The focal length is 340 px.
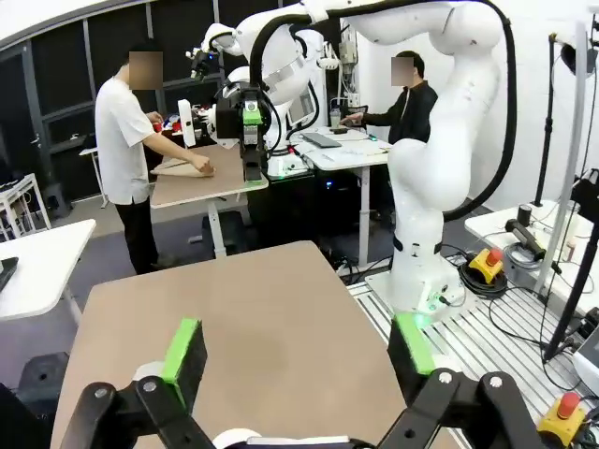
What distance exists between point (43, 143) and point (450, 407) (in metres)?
5.32

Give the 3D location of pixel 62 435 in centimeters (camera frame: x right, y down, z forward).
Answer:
(-38.4, 33.4, 37.8)

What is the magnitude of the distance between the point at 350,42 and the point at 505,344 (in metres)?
4.51

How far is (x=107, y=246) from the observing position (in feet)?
9.68

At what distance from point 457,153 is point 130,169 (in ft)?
5.38

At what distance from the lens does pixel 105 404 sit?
82 mm

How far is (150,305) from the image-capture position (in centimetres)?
68.9

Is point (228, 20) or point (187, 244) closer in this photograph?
point (187, 244)

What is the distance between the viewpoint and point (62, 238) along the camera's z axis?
106.0 centimetres

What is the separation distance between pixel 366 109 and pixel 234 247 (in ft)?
10.11

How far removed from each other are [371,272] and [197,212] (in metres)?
1.96

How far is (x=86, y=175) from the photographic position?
4163 millimetres

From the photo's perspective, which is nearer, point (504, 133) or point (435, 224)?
point (435, 224)

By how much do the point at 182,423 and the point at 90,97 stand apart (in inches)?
195.53

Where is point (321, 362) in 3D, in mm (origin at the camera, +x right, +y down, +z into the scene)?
(37, 217, 527)

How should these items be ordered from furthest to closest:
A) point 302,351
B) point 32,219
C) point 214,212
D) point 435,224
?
point 32,219 → point 214,212 → point 435,224 → point 302,351

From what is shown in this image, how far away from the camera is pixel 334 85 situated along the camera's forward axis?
434.8 centimetres

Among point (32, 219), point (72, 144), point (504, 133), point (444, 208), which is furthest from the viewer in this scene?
point (72, 144)

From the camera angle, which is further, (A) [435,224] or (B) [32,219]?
(B) [32,219]

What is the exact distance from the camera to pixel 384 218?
281.3 centimetres

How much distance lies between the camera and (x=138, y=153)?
167.3cm

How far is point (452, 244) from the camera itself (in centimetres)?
242.3

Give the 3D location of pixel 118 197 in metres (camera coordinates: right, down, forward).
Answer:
(-1.019, -0.183, 1.728)
